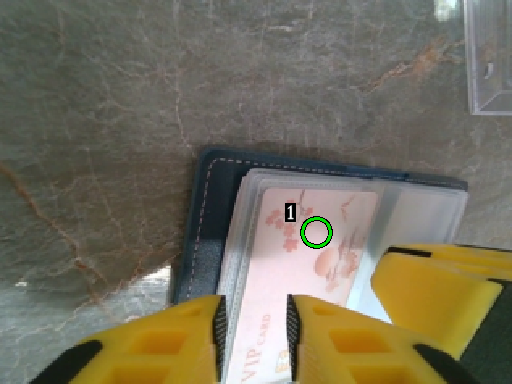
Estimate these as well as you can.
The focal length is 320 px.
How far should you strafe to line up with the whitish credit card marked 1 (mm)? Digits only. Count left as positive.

-23

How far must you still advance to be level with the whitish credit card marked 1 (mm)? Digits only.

32

